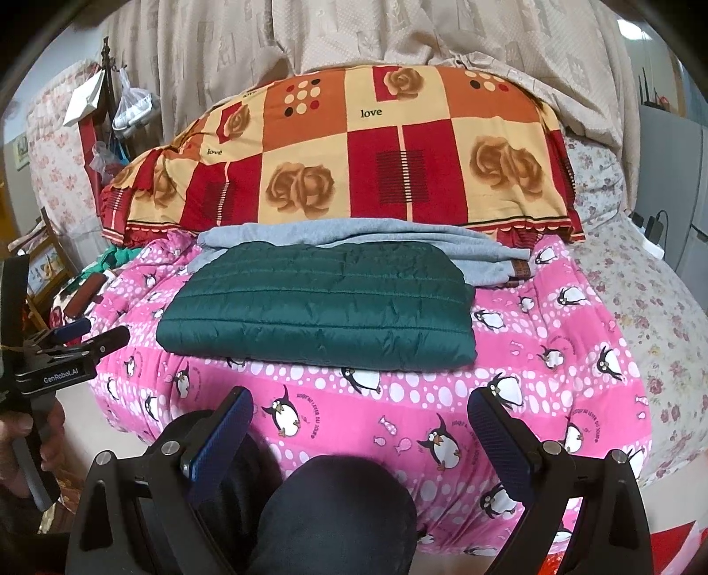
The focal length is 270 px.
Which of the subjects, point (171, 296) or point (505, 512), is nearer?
point (505, 512)

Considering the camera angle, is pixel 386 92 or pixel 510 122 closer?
pixel 510 122

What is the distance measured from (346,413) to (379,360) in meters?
0.072

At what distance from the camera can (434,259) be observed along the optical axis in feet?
1.345

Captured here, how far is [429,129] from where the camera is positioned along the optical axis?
533 mm

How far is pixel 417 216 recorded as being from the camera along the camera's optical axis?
587mm

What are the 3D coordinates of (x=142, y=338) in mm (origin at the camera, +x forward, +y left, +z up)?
(417, 423, -49)

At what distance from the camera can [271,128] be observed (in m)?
0.634

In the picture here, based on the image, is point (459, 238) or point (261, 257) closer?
point (261, 257)

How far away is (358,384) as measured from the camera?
32.2 centimetres

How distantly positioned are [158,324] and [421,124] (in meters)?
0.697

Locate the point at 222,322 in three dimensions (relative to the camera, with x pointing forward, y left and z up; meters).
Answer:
(0.320, 0.170, -0.011)

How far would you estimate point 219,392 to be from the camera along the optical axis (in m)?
0.331

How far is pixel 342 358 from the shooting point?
305 mm

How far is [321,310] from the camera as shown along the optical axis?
0.301m

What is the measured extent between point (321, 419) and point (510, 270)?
42.6 centimetres

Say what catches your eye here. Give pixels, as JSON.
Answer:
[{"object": "floral bedsheet", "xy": [655, 310]}, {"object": "dark knee", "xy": [340, 513]}]

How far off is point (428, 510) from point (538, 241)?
54.5cm
